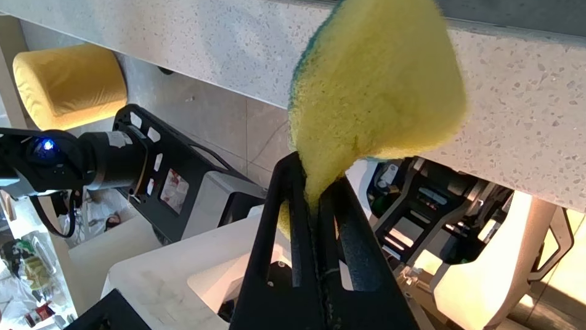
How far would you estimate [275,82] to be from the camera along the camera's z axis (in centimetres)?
39.1

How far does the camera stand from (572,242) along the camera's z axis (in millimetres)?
870

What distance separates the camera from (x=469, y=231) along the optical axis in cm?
109.9

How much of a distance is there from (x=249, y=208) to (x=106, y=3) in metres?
0.34

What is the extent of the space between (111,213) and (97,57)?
5.071ft

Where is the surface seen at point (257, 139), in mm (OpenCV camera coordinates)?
(-156, -110, 1705)

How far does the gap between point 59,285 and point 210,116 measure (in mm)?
948

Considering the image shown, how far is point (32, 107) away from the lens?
1.95m

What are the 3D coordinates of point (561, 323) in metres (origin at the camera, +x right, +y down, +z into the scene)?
(0.760, 0.449, 1.140)

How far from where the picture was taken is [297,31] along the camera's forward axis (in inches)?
13.94

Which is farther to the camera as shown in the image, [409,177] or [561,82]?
[409,177]

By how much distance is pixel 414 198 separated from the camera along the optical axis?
40.74 inches

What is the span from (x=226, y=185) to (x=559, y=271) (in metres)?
1.04

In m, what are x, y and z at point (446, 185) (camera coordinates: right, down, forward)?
(0.382, 0.053, 1.018)

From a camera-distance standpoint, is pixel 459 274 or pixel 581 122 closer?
pixel 581 122

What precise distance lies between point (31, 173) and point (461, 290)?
1020 millimetres

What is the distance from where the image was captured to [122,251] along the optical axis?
1.87 meters

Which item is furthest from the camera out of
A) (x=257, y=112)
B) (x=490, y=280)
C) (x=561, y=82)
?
(x=257, y=112)

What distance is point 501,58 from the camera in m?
0.26

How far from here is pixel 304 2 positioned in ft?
1.12

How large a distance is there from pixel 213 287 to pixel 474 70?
0.888 feet

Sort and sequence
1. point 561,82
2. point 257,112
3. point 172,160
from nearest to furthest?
point 561,82 → point 172,160 → point 257,112

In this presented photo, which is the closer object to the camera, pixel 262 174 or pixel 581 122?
pixel 581 122
